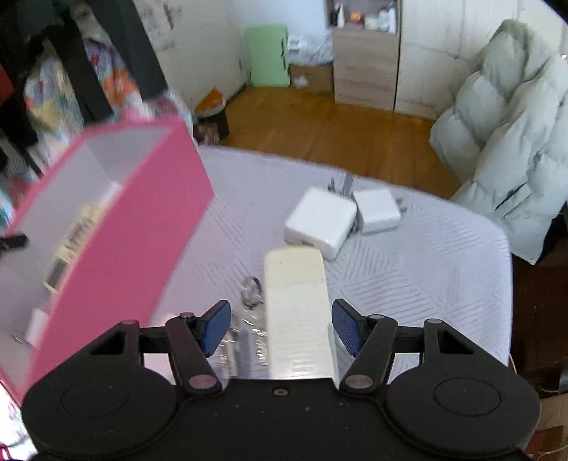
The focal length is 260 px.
So is the spot at (426,255) further from the camera than 500 millimetres, would you say? Answer: No
Give the 3D distance separating the spot at (426,255) and the spot at (296,312). A rough figure will do. Don't use digits. Answer: One hundred forty-six millimetres
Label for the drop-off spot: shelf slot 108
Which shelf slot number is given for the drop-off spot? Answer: The drop-off spot is shelf slot 108.
Depth to the spot at (296,312), please. A rough figure will do. Don't use digits. Answer: One hundred ninety-one millimetres
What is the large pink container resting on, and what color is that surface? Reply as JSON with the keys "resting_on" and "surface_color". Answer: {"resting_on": "table", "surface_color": "white"}
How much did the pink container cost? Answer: Can't tell from the photo.
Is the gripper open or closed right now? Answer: The gripper is open, with its two black fingers spread apart.
farther from camera: pixel (313,275) or pixel (342,245)? Answer: Pixel (342,245)
